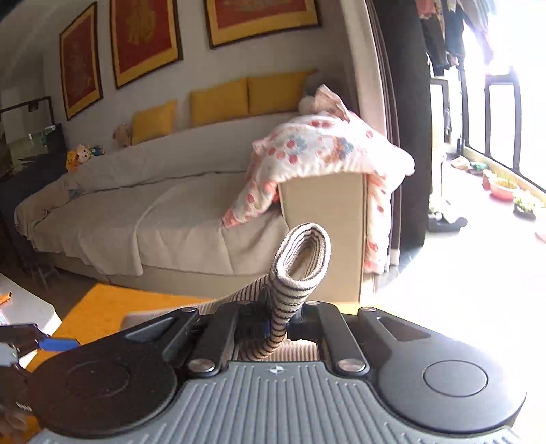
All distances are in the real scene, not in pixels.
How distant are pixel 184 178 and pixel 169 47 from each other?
3.318 ft

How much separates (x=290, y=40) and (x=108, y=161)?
1577 mm

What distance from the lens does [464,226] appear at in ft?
4.350

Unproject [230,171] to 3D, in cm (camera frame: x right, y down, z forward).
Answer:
(-24.3, -32.2, 133.9)

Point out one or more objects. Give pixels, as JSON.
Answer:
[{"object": "striped garment", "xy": [300, 260]}]

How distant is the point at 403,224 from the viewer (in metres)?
1.163

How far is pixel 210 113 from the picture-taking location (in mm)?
1400

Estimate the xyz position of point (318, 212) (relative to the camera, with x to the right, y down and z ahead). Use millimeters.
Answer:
(117, -51, 696)

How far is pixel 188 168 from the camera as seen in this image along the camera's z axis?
146.8 centimetres

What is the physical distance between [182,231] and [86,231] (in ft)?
2.301

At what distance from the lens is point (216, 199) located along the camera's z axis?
3.212 ft

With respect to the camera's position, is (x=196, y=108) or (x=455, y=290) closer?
(x=455, y=290)

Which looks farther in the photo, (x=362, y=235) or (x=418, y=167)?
(x=418, y=167)

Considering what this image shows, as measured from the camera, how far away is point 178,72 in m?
1.395

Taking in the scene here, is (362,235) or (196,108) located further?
(196,108)

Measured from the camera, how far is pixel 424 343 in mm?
58

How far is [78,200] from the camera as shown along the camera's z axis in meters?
1.563

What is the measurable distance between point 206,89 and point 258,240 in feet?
3.882
